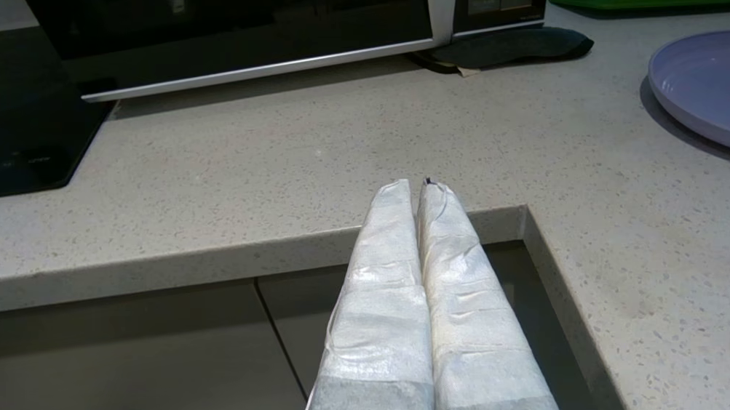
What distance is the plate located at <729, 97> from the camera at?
It's roughly 40.7 centimeters from the lens.
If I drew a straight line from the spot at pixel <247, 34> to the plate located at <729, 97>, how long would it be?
I get 43.8 centimeters.
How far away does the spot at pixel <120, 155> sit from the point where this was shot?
Its depth is about 46.2 centimeters.
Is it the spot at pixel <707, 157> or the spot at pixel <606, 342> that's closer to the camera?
The spot at pixel <606, 342> is closer to the camera.
